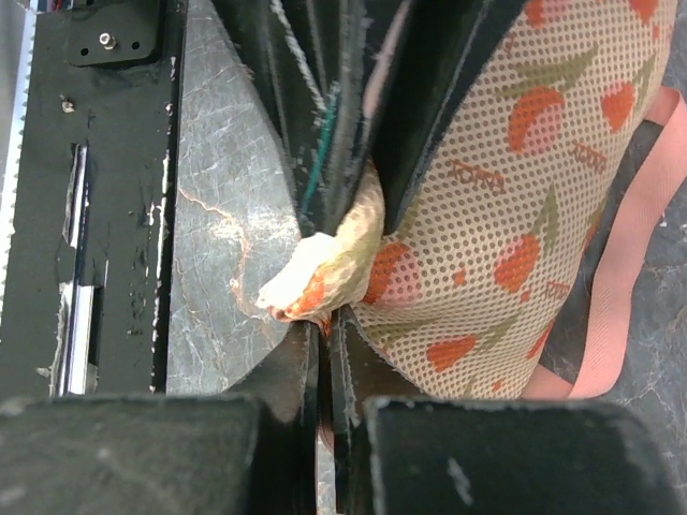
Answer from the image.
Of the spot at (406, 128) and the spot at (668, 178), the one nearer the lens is the spot at (406, 128).
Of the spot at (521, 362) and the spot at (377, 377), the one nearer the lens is the spot at (377, 377).
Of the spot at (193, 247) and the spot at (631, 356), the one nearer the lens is the spot at (631, 356).
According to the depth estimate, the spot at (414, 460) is 31 mm from the camera.
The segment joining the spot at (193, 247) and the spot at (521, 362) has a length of 202 mm.
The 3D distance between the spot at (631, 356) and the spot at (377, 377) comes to 215 mm.
